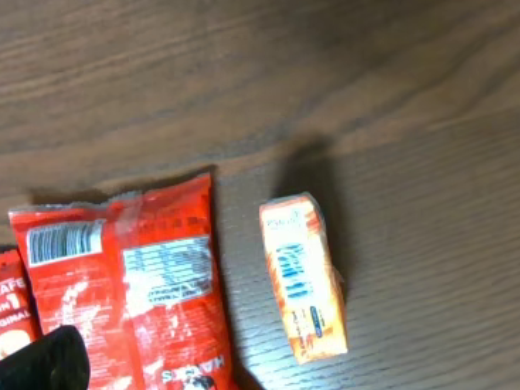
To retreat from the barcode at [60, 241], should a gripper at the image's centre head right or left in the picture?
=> Right
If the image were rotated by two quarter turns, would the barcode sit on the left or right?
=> Right
